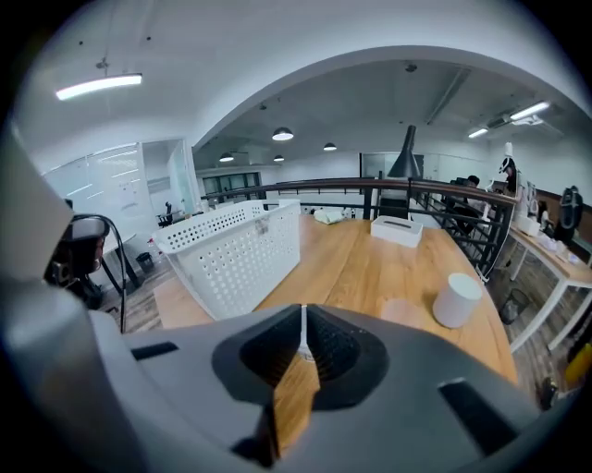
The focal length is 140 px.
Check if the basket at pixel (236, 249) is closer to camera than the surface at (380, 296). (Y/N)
Y
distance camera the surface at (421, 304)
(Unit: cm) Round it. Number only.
25
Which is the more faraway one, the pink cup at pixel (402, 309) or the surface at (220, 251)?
pink cup at pixel (402, 309)
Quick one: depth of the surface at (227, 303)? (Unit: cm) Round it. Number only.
23
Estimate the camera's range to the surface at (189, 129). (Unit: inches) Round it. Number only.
81
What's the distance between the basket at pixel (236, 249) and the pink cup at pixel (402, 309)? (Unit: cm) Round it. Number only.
38
